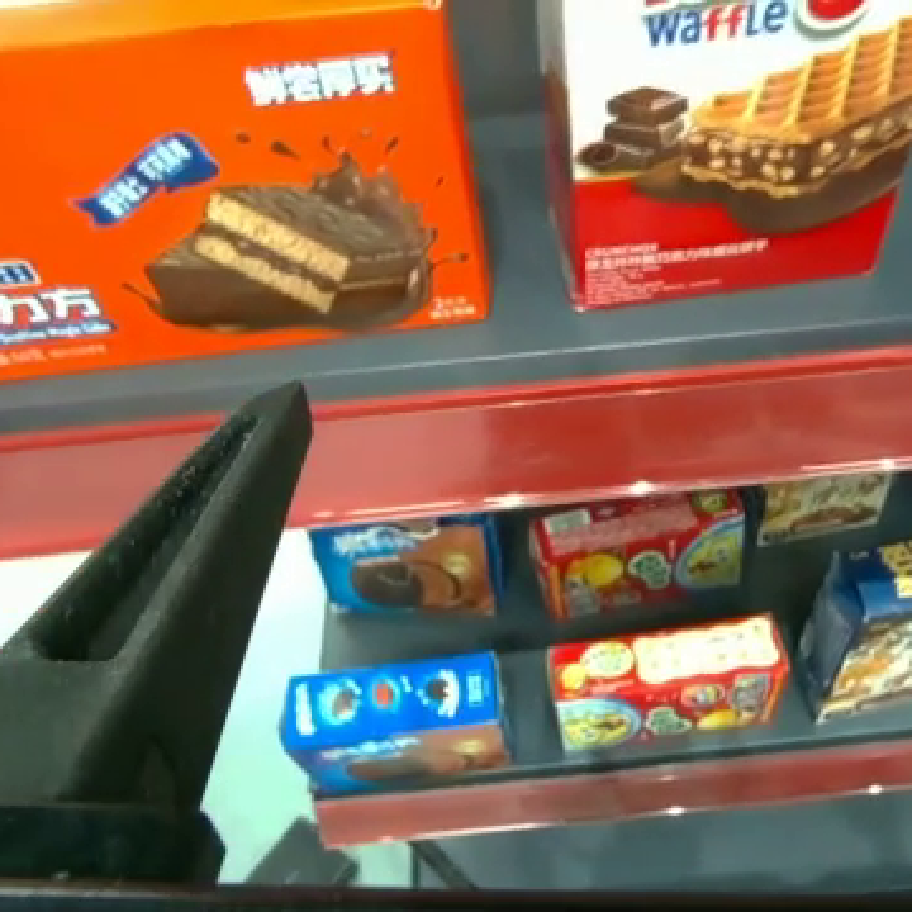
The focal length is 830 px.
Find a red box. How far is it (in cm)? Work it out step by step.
Position in the image: (675, 682)
Endpoints: (556, 701), (786, 665)
Span in the image = √((786 - 556)² + (701 - 665)²) = 233 px
Real span ≈ 14.7 cm
Distance from the camera = focal length × real span / span in the image = 830 × 14.7 / 233 = 52.4 cm
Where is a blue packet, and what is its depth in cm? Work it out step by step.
Position in the image: (393, 723)
Endpoints: (281, 739), (500, 711)
Span in the image = √((500 - 281)² + (739 - 711)²) = 221 px
Real span ≈ 13.5 cm
Distance from the camera = focal length × real span / span in the image = 830 × 13.5 / 221 = 50.7 cm
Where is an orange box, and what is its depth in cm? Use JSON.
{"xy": [95, 181], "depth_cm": 20.7}
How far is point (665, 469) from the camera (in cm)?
25.8
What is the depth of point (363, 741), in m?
0.504
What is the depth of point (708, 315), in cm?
25.5
